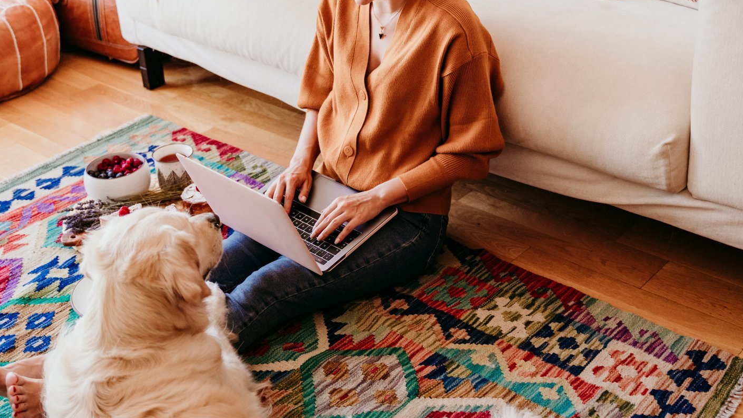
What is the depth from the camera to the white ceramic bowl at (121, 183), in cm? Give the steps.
Edges: (83, 176), (150, 176)
Real size across the view: about 16.2 cm
Size in pixels = 150 - 83 = 67 px
Focal length: about 830 px
Depth = focal length * real size / size in pixels = 830 * 16.2 / 67 = 200.7 cm
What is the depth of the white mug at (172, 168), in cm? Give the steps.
Edges: (173, 143), (173, 187)
Real size across the view: about 10.9 cm
Size in pixels = 187 - 143 = 44 px
Depth = focal length * real size / size in pixels = 830 * 10.9 / 44 = 205.6 cm
